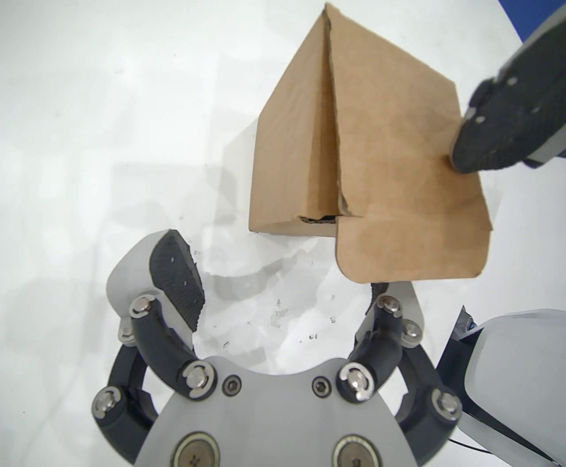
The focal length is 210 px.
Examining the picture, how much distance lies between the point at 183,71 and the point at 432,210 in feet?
0.53

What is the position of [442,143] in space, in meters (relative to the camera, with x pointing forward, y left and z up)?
(0.085, -0.070, 0.040)

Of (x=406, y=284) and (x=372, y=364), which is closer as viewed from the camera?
(x=372, y=364)

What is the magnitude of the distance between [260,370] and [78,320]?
0.12 metres

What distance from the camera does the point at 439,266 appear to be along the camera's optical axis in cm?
7.4

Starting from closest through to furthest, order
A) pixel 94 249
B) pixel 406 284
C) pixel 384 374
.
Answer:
pixel 384 374 → pixel 406 284 → pixel 94 249

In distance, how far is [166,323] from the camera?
0.07 meters

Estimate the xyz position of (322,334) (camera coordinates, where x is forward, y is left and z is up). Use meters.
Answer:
(0.165, -0.037, -0.075)

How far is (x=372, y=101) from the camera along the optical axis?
0.240ft

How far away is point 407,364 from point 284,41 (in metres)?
0.22

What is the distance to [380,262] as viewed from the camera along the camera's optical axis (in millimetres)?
66

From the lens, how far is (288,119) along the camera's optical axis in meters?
0.09

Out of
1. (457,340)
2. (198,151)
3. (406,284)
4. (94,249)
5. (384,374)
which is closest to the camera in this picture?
(384,374)

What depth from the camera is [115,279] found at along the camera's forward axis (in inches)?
3.01

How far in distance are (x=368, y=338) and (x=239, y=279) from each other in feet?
0.30

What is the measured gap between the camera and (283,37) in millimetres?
155

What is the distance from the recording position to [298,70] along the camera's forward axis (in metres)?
0.09

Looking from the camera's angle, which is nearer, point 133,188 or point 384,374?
point 384,374

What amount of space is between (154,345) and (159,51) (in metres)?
0.17

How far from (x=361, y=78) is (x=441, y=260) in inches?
2.82

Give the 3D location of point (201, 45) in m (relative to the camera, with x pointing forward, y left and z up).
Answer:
(0.134, 0.049, 0.129)

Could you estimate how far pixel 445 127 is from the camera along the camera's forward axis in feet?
0.29
